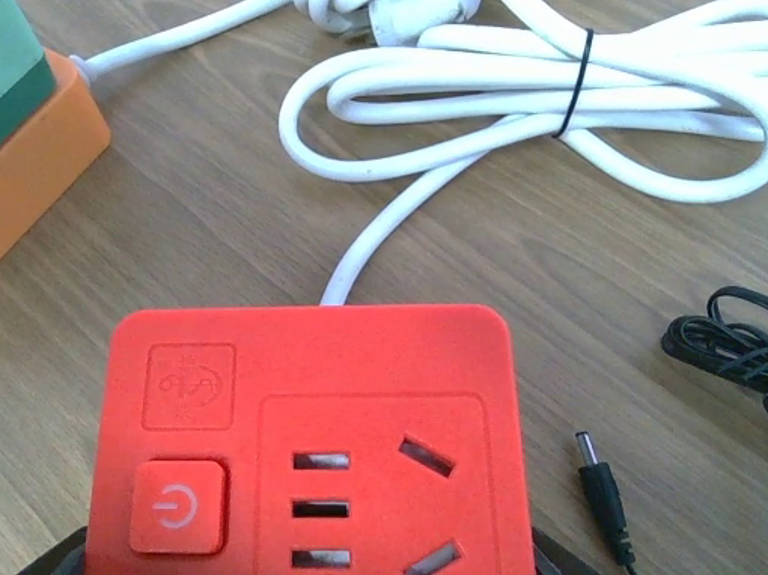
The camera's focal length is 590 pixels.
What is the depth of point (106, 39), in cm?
23.3
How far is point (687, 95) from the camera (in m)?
0.172
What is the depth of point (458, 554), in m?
0.072
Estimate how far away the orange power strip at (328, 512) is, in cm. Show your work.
True size ≈ 5.6 cm
Edges: (91, 512), (527, 512)
Apparent size = 527 - 91 = 436 px
Depth = focal length × true size / apparent size = 590 × 5.6 / 436 = 7.6 cm
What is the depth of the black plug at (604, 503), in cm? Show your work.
True size ≈ 3.4 cm
Edges: (581, 433), (625, 564)
Apparent size = √((625 - 581)² + (564 - 433)²) = 138 px
Depth = focal length × true size / apparent size = 590 × 3.4 / 138 = 14.5 cm
